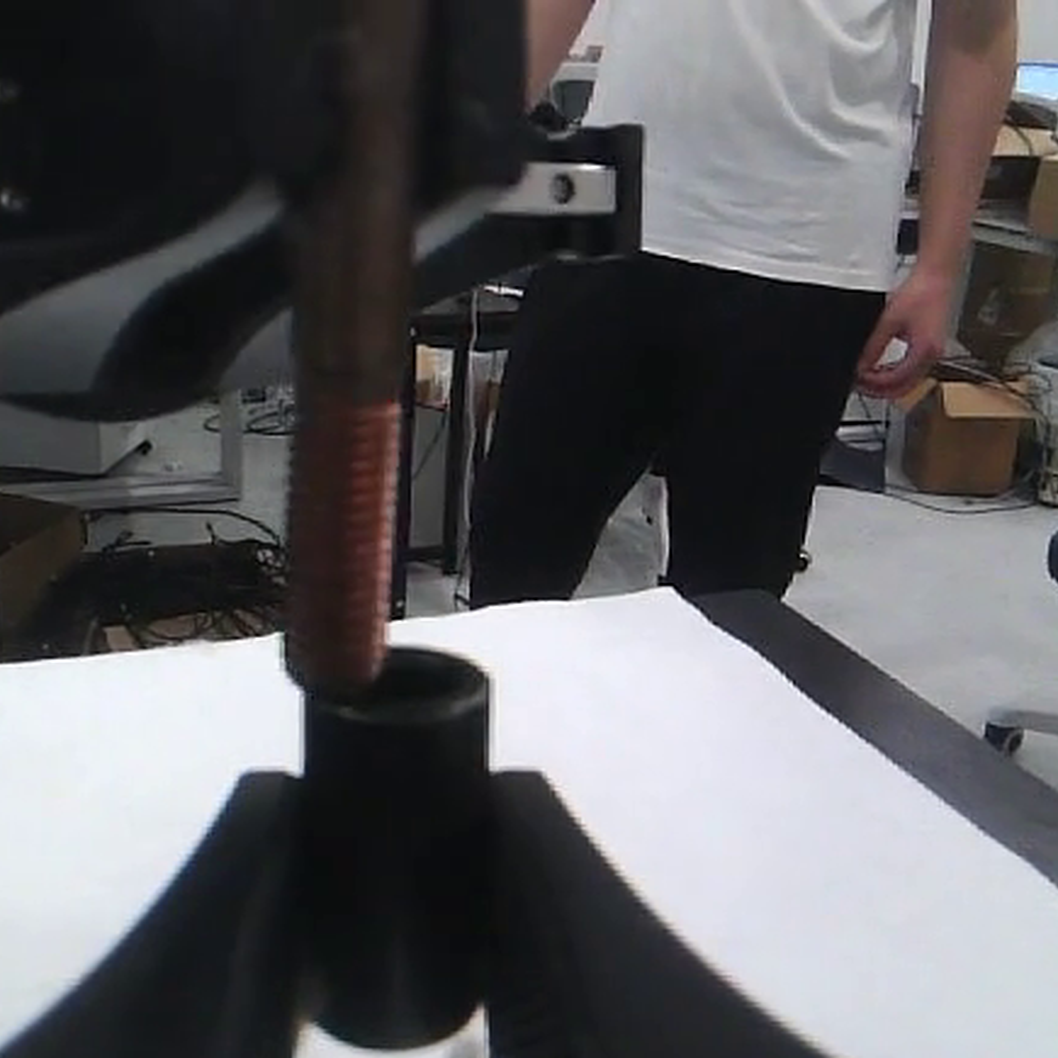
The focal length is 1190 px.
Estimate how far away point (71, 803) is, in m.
0.593
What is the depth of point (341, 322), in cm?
9.7
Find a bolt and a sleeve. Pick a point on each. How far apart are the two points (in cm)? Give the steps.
Bolt: pixel (349, 465), depth ≈ 10.0 cm
Sleeve: pixel (392, 840), depth ≈ 10.4 cm
Offset across the image ≈ 3.3 cm
Depth offset = 10.4 - 10.0 = 0.4 cm
Total distance = √(offset across the image² + depth offset²) = √(3.3² + 0.4²) = 3.3 cm
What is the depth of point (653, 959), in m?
0.083
